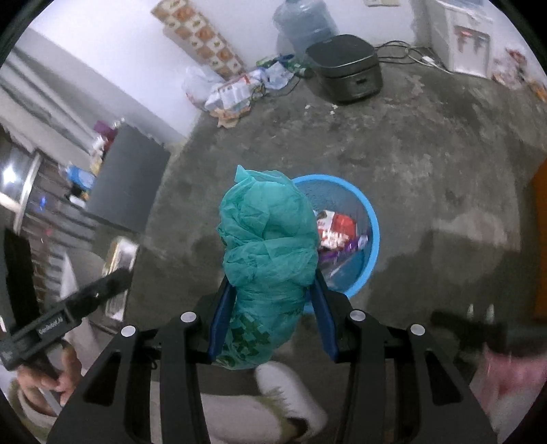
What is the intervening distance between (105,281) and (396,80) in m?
1.02

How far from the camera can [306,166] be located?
26.46 inches

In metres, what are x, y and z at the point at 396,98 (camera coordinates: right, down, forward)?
(0.463, -0.469, 0.572)

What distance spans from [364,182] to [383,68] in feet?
2.03

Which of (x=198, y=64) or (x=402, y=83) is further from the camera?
(x=198, y=64)

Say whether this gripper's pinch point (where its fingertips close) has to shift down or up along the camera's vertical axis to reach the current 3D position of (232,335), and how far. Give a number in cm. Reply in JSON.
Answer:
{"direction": "down", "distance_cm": 2.3}

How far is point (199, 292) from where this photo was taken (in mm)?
733

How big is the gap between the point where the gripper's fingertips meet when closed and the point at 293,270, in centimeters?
3.7

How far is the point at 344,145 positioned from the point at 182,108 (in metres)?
1.05

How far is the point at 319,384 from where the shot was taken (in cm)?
44.0

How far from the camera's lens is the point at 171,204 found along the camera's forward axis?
1.01m

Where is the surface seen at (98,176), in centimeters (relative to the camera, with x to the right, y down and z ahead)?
(-90.1, -25.6, 79.9)

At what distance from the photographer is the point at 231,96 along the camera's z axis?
919 millimetres

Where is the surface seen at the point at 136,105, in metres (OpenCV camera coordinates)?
(-0.770, -0.688, 0.871)

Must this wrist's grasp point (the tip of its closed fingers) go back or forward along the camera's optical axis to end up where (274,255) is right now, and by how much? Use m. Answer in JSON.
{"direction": "back", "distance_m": 0.032}

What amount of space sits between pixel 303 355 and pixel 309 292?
0.50 meters

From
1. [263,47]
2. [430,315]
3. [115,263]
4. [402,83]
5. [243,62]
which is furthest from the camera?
[243,62]

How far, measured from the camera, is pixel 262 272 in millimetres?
95

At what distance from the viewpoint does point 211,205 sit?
0.84 m

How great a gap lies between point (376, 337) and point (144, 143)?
1369 millimetres

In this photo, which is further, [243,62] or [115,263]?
[243,62]

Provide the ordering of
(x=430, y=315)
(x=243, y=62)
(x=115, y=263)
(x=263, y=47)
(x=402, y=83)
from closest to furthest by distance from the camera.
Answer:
1. (x=115, y=263)
2. (x=430, y=315)
3. (x=402, y=83)
4. (x=263, y=47)
5. (x=243, y=62)

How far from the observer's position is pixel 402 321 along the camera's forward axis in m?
0.40

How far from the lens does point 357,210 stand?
35.8 centimetres

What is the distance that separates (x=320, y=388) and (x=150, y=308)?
33.76 inches

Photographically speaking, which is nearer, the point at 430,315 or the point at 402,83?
the point at 430,315

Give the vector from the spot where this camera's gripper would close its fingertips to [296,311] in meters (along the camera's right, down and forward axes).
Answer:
(0.012, 0.011, -0.022)
